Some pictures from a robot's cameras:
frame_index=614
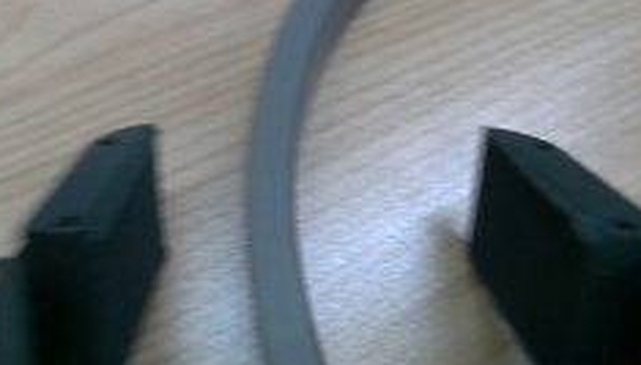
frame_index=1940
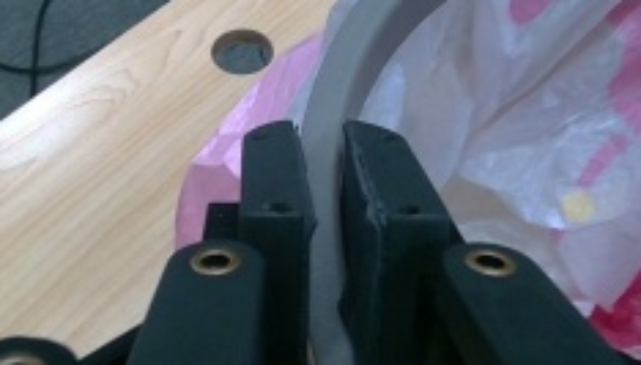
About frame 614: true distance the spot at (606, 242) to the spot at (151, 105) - 9 cm
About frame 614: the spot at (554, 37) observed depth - 13 cm
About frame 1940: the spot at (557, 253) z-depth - 19 cm
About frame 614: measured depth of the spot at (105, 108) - 12 cm
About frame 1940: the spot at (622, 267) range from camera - 20 cm
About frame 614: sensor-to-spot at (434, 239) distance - 11 cm
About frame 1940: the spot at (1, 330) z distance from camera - 34 cm
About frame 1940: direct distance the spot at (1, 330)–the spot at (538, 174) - 31 cm
